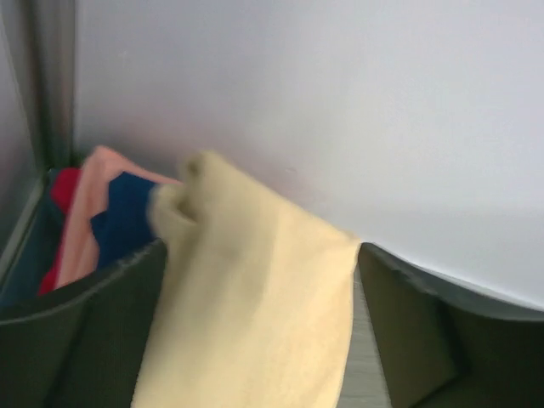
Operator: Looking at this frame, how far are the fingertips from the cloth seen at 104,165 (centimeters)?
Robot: 17.8
